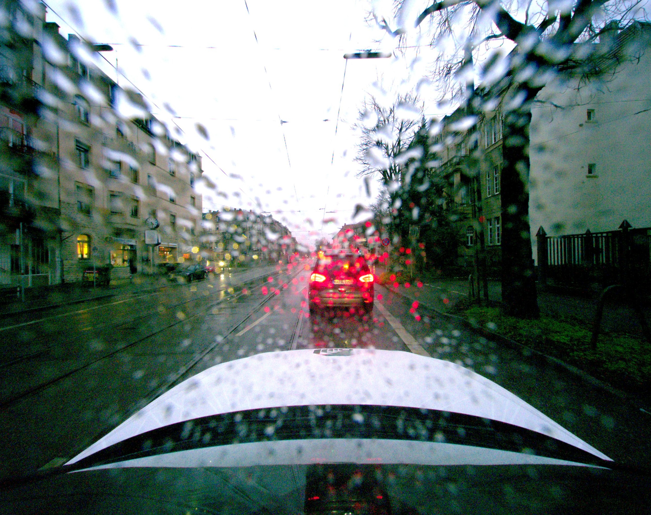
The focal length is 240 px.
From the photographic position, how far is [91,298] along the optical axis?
1146cm

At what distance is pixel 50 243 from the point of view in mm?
16315

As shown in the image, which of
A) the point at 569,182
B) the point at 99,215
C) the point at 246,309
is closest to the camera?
the point at 246,309

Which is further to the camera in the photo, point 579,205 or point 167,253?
point 167,253

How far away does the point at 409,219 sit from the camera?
19.3 metres

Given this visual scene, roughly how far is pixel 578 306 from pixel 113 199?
29422mm

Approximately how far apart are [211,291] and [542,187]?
2224cm

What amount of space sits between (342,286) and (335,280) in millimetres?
233

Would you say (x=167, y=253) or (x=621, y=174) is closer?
(x=621, y=174)

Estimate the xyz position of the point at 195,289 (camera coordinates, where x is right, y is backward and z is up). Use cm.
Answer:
(-747, -1353, -184)

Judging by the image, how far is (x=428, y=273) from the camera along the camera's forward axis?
64.2ft

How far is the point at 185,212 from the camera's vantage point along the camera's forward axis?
33.0m

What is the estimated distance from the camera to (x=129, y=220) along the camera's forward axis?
21608 mm

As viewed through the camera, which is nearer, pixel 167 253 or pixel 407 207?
pixel 407 207

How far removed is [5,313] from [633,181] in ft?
104

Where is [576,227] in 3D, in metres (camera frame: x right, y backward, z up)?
(17.42, -17.23, 1.97)

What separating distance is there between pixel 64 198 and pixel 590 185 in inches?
1462

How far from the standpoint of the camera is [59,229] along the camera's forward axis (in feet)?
51.7

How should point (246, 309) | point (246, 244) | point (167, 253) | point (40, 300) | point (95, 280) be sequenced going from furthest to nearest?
point (246, 244), point (167, 253), point (95, 280), point (40, 300), point (246, 309)

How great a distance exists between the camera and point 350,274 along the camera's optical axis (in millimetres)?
6192

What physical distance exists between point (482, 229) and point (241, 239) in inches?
2185

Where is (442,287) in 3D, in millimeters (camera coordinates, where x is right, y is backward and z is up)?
(5285, -11438, -1462)

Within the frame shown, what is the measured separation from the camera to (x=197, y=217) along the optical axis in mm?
36500
